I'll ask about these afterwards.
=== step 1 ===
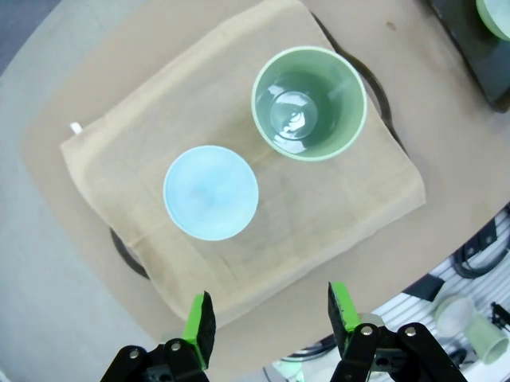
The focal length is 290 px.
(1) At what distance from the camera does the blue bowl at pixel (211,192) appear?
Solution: Somewhere near 34.4 cm.
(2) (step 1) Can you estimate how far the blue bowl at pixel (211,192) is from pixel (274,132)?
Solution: Close to 10.3 cm.
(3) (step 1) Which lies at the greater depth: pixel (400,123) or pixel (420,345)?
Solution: Pixel (400,123), by depth.
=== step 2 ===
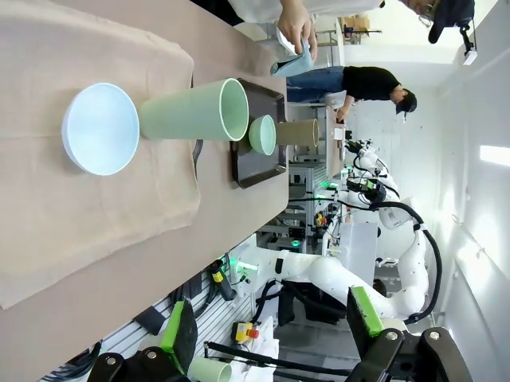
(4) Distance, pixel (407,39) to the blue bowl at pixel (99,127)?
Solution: My estimate is 507.7 cm.
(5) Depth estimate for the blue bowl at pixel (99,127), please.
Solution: 34.2 cm or so.
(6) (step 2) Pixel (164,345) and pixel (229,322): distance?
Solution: Roughly 114.4 cm in a straight line.
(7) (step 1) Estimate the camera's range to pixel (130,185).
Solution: It's 36.5 cm away.
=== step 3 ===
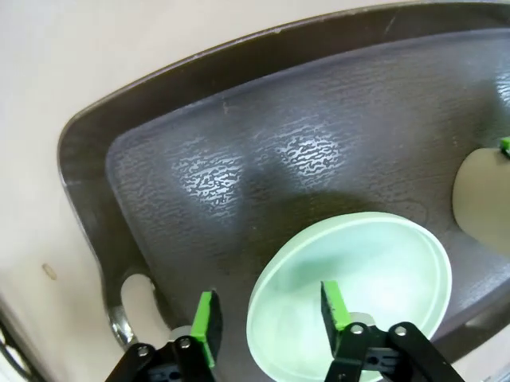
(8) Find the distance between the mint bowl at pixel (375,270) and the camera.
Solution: 15.7 cm from the camera.
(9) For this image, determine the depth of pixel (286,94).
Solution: 15.4 cm, roughly.
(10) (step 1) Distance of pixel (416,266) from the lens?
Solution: Roughly 42.7 cm from the viewpoint.
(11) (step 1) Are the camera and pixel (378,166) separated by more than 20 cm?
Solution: yes
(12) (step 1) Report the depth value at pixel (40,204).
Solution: That's 36.9 cm.
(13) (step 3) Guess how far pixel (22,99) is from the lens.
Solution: The camera is 13.2 cm from pixel (22,99).
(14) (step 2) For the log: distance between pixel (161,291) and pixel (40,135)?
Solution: Approximately 40.2 cm.
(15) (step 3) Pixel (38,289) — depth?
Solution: About 16.1 cm.
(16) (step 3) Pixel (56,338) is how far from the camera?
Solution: Depth: 17.2 cm.
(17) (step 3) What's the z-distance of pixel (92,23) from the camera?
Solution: Somewhere near 12.9 cm.
